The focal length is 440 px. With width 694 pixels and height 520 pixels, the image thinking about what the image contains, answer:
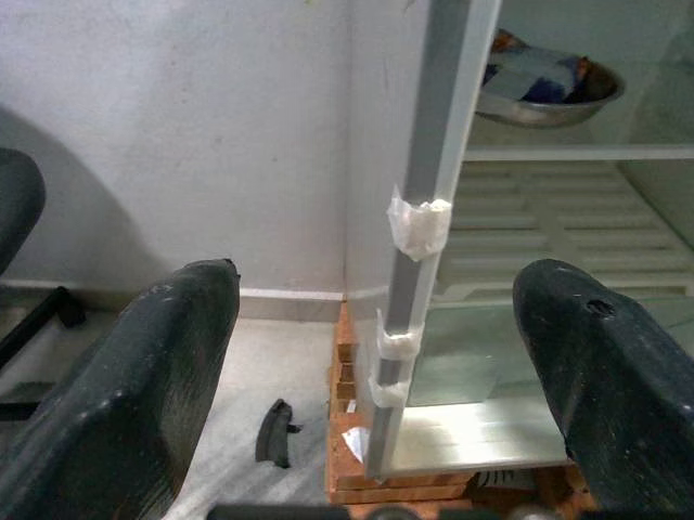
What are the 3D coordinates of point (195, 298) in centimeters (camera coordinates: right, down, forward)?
(-2.6, 0.7, 7.5)

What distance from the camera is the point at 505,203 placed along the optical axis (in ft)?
1.821

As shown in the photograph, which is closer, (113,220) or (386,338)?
(386,338)

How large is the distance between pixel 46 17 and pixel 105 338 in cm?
75.1

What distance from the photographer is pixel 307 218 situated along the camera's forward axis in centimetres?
83.0

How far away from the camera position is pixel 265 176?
2.525 ft

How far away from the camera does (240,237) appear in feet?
2.839

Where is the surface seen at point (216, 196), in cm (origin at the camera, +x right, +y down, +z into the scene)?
(-24.4, -11.6, 80.1)

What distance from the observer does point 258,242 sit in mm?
871

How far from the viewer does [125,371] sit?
0.192 feet

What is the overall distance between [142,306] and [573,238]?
0.530m

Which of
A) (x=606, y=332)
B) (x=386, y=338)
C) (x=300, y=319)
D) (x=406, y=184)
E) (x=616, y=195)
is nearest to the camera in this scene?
(x=606, y=332)

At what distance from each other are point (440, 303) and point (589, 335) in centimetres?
39.1

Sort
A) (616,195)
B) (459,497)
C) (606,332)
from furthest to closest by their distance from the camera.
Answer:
(459,497)
(616,195)
(606,332)

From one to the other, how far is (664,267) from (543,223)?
13.5 cm

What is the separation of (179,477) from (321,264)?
0.842 metres

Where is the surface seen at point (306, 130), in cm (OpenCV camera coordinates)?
(-7.0, -20.9, 71.0)

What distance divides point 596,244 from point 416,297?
307 millimetres

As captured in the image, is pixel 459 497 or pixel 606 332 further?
pixel 459 497

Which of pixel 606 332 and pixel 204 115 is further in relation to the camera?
pixel 204 115

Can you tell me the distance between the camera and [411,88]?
22.0 centimetres

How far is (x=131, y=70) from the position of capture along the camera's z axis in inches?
25.71

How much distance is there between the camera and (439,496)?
0.678m
